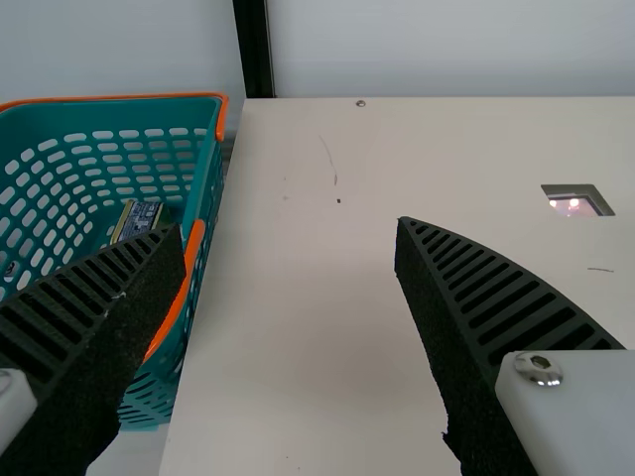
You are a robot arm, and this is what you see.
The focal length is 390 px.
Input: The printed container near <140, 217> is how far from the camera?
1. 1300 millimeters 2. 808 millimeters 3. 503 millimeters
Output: 3
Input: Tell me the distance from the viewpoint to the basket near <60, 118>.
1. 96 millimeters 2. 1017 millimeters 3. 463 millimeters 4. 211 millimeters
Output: 3
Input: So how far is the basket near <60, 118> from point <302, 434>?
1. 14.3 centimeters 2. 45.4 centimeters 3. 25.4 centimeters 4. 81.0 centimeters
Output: 2
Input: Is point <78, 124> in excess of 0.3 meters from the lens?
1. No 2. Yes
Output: 2
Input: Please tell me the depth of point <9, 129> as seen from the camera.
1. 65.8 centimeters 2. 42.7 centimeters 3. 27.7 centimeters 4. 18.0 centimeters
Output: 2
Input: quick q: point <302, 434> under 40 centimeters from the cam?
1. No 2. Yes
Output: 2
